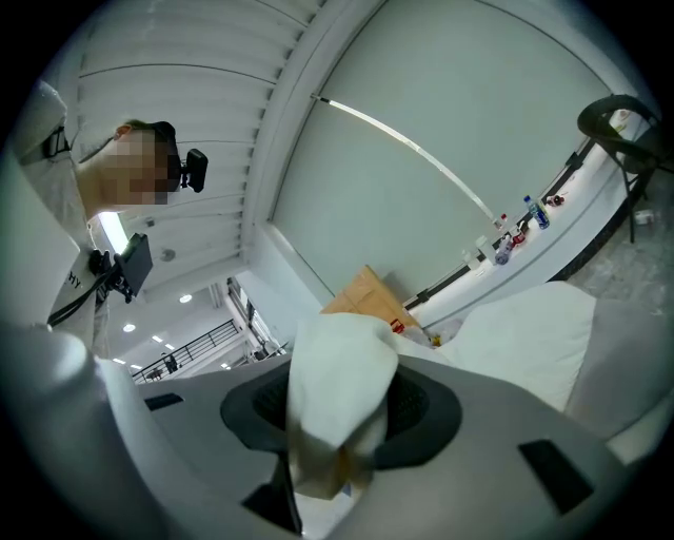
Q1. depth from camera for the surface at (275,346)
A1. 9.4 ft

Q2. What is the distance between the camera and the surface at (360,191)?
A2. 4.8 ft

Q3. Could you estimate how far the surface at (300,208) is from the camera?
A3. 6.7 ft

